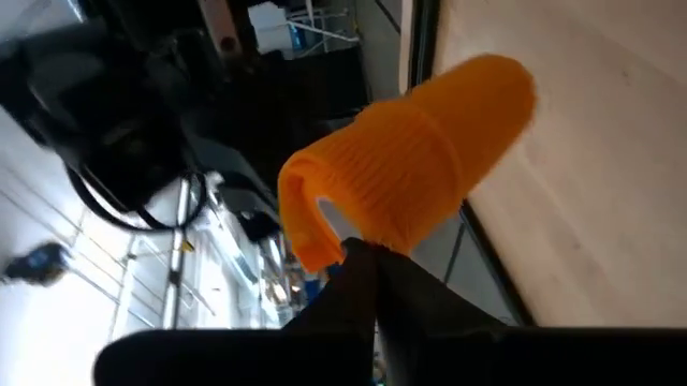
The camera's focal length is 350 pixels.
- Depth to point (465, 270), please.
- 9.0 ft
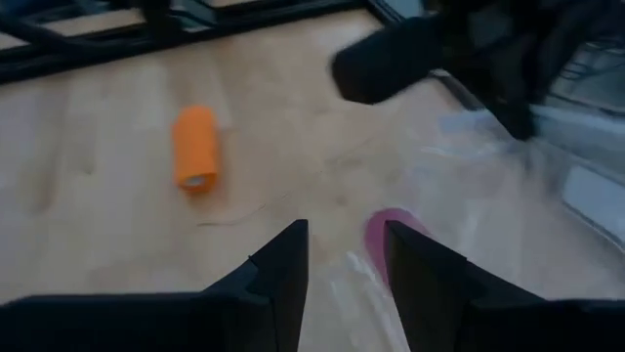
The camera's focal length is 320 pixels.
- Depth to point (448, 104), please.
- 1.4 ft
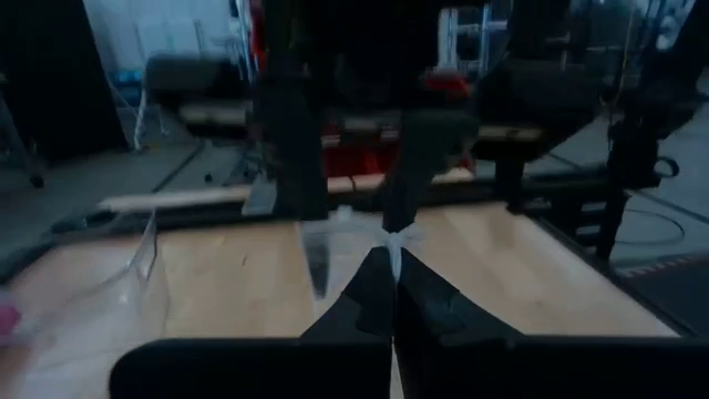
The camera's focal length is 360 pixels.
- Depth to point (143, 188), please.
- 10.0 ft
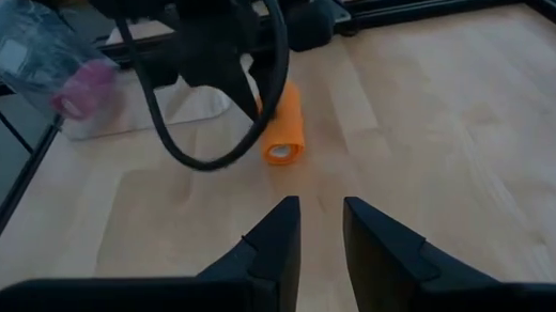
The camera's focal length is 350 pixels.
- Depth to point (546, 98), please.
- 1.2 ft
